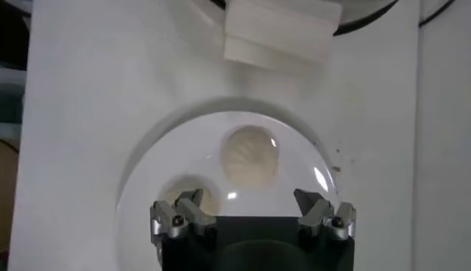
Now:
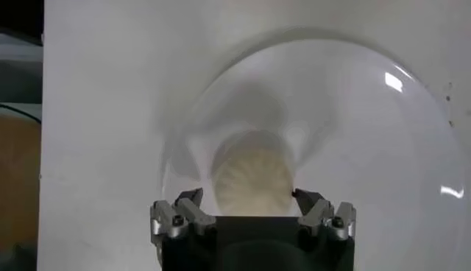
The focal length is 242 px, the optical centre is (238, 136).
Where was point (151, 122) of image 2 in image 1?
[107, 168]
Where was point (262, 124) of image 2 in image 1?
[195, 170]
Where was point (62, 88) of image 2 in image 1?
[35, 141]
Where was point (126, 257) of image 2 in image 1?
out of view
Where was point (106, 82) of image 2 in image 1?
[71, 136]
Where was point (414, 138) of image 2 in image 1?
[310, 181]
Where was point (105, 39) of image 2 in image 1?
[72, 103]
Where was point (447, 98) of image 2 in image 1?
[337, 150]
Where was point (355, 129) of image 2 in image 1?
[267, 174]
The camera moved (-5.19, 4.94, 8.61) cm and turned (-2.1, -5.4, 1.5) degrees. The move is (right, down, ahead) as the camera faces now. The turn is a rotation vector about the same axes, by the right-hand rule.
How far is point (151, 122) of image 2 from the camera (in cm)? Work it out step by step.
Match in image 1: (107, 168)
Lens distortion: small
Corrected for the turn = (107, 168) rotated by (2.1, 5.4, -1.5) degrees = (136, 161)
Disparity in y = 161 - 122 = 39 px
Pixels from centre = 161 - 136 = 25 px
Depth = (focal length · move down - pixels from centre · move ahead) / disparity = (242 · 4.94 - 25 · 8.61) / 39 = (1195.48 - 215.25) / 39 = 980.23 / 39 = 25.1 cm
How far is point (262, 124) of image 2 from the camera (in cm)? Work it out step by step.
Match in image 1: (195, 170)
Lens distortion: small
Corrected for the turn = (195, 170) rotated by (2.1, 5.4, -1.5) degrees = (219, 161)
Disparity in x = 219 - 262 = -43 px
Pixels from centre = 219 - 238 = -19 px
Depth = (focal length · move right - pixels from centre · move ahead) / disparity = (242 · (-5.19) - (-19) · 8.61) / (-43) = (-1255.98 - (-163.59)) / (-43) = -1092.39 / (-43) = 25.4 cm
